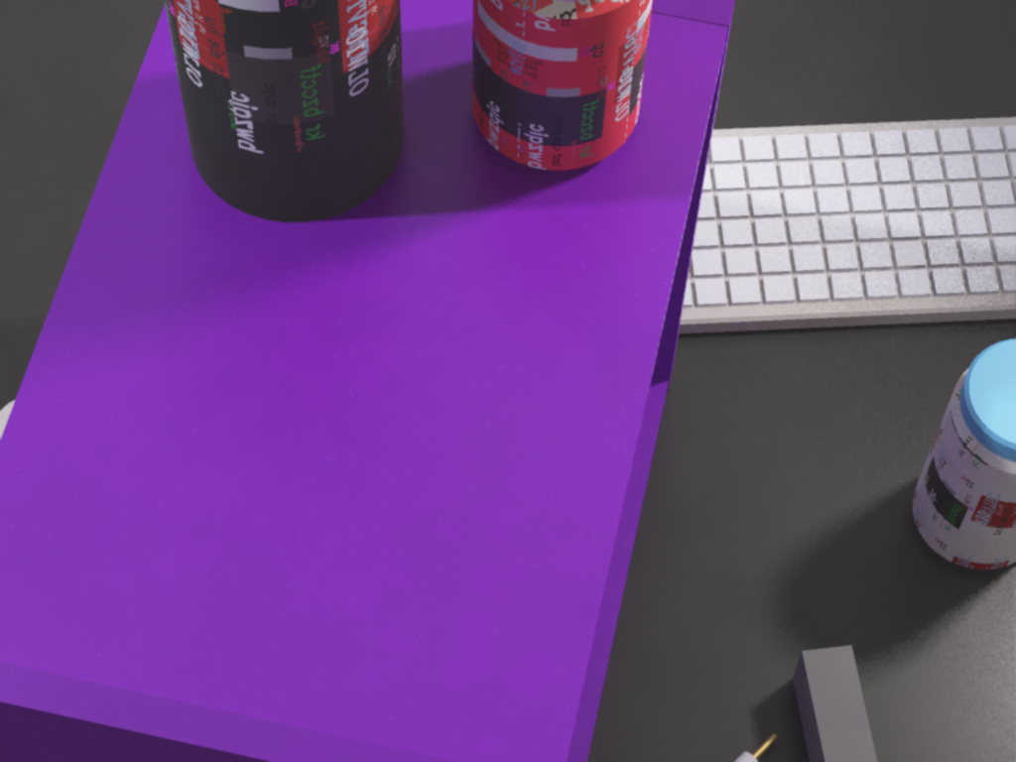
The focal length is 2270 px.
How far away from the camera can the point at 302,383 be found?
875 millimetres

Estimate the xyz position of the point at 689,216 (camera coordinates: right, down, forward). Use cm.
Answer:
(8.7, -7.9, 109.3)

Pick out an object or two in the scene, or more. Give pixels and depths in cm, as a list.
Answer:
- keyboard (855, 226): 128.3 cm

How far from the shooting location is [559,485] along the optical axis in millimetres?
856

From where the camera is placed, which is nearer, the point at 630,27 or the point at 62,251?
the point at 630,27

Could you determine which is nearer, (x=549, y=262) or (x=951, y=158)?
(x=549, y=262)

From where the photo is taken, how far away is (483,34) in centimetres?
87.2

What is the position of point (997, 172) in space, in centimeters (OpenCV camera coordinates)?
(28.0, -11.9, 130.0)

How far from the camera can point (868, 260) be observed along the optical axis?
1268 millimetres

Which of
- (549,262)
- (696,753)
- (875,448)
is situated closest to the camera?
(549,262)

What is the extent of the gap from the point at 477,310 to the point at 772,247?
0.413 m

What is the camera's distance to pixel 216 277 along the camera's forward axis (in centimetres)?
89.8

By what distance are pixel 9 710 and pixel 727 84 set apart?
0.682 m

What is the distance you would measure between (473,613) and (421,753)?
2.24 inches

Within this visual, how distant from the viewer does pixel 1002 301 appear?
4.136ft

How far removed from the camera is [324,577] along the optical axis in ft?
2.740

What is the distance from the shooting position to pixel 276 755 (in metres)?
0.801

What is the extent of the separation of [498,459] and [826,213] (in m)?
0.479
